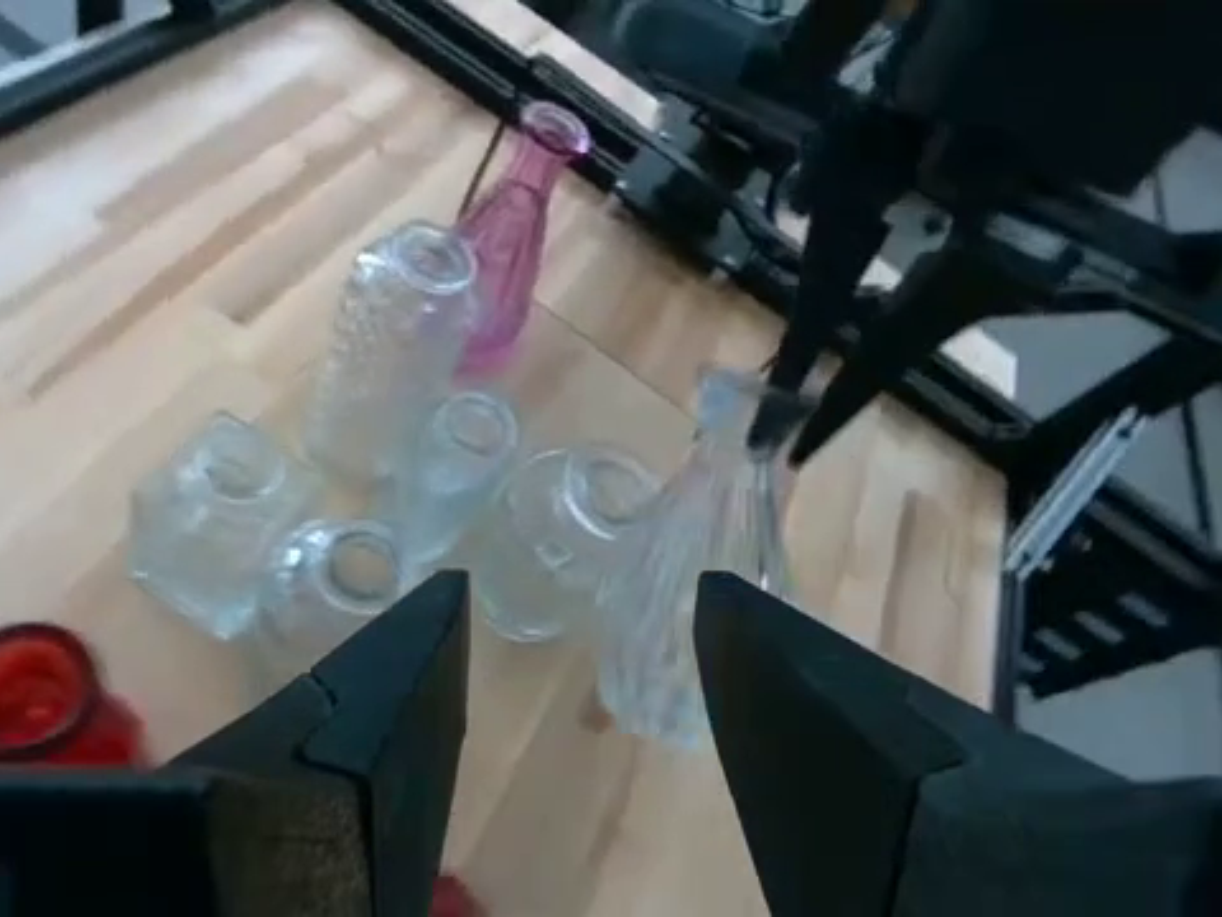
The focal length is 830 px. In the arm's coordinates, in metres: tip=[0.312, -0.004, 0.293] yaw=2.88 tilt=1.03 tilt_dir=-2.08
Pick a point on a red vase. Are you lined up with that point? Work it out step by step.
Red vase: at (31, 709)
Going straight down, the gripper lands: below the image
Error right in the image ~ -0.087 m
Error up in the image ~ 0.025 m
Image right, in the arm's axes = (cos(yaw), sin(yaw)) = (cos(2.88), sin(2.88)) = (-0.966, 0.259)
Image up, in the arm's axes = (-sin(yaw), cos(yaw)) = (-0.259, -0.966)
Move = error right * image right + error up * image up = -0.087 * (-0.966, 0.259) + 0.025 * (-0.259, -0.966) = (0.078, -0.047) m
Target = tip + move = (0.312, -0.004) + (0.078, -0.047) = (0.390, -0.051) m
Distance to move = sqrt(0.078**2 + (-0.047)**2) = 0.091 m
Lined up (within 0.02 m)? 0.091 >= 0.02, so no
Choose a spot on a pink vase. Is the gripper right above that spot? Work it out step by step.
Pink vase: at (500, 227)
Going straight down, the gripper lands: below the image
Error right in the image ~ 0.041 m
Error up in the image ~ 0.294 m
Image right, in the arm's axes = (cos(yaw), sin(yaw)) = (cos(2.88), sin(2.88)) = (-0.966, 0.259)
Image up, in the arm's axes = (-sin(yaw), cos(yaw)) = (-0.259, -0.966)
Move = error right * image right + error up * image up = 0.041 * (-0.966, 0.259) + 0.294 * (-0.259, -0.966) = (-0.116, -0.273) m
Target = tip + move = (0.312, -0.004) + (-0.116, -0.273) = (0.196, -0.277) m
Distance to move = sqrt((-0.116)**2 + (-0.273)**2) = 0.297 m
Lined up (within 0.02 m)? 0.297 >= 0.02, so no
